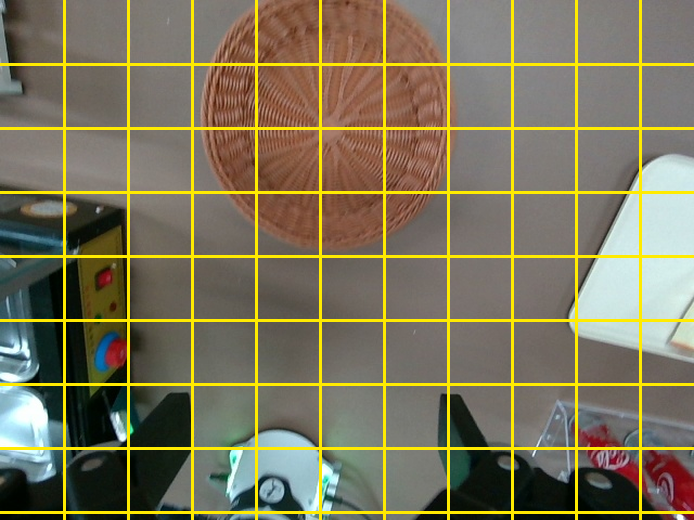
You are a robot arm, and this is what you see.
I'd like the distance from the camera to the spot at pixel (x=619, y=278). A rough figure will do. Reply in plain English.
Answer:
I'd estimate 576 millimetres.
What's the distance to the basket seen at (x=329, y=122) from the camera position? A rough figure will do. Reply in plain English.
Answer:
520 millimetres.
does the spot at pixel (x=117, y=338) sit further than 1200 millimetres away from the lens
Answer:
no
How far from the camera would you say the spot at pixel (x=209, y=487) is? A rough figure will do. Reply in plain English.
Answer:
I'd say 803 millimetres.
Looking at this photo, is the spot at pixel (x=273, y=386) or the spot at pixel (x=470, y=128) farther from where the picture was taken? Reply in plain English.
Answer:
The spot at pixel (x=273, y=386) sits farther back.
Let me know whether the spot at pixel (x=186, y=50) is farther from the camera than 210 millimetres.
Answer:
yes
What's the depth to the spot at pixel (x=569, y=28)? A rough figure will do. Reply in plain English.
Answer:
About 469 millimetres.
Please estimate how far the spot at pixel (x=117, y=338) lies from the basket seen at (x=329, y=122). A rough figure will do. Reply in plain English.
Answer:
I'd say 460 millimetres.
